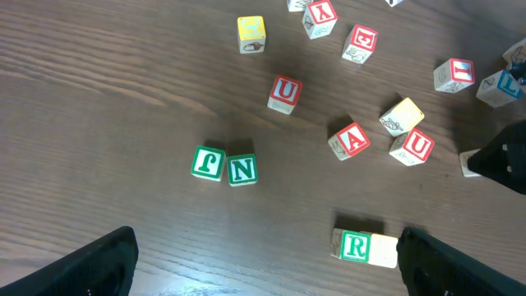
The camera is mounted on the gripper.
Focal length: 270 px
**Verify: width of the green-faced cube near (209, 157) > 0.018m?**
yes

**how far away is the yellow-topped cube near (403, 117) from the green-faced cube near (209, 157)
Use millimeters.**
The distance is about 221mm.

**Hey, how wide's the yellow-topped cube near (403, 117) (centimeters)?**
4.0cm

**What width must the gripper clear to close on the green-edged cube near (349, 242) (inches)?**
1.5in

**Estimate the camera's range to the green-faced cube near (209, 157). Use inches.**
Close to 10.8in.

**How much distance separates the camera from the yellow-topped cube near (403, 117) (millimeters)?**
302mm from the camera.

